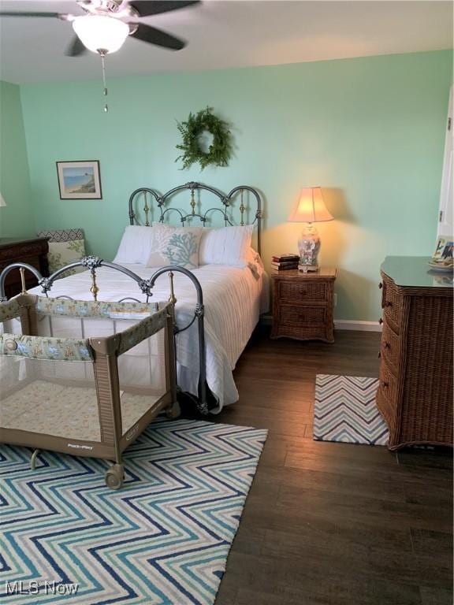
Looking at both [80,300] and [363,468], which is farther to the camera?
[80,300]

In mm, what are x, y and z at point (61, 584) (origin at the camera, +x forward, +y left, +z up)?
(1494, 573, -978)

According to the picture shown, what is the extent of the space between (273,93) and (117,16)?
1752 mm

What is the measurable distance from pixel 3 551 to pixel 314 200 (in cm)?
323

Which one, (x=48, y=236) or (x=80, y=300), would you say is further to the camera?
(x=48, y=236)

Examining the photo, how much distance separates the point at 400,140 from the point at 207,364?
270 centimetres

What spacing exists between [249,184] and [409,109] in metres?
1.51

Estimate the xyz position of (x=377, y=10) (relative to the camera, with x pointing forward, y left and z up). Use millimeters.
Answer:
(2646, -923, 1795)

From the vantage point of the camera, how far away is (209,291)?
113 inches

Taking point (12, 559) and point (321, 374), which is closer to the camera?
point (12, 559)

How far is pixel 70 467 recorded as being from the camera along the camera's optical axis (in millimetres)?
2135

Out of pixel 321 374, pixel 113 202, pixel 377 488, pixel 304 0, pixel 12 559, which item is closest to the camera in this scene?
pixel 12 559

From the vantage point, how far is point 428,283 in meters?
2.04

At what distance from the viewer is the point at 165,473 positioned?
82.3 inches

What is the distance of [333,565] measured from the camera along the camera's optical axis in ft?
5.10

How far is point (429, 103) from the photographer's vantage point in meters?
3.63

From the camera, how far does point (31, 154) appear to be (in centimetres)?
468

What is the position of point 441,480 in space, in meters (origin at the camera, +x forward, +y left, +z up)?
(2.00, -1.00, -0.83)

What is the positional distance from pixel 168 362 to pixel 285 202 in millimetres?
2296

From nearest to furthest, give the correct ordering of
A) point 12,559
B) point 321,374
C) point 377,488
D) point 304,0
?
point 12,559 → point 377,488 → point 304,0 → point 321,374

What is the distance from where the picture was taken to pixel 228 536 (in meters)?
1.69

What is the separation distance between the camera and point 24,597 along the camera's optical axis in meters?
1.45

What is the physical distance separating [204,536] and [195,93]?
12.3 feet
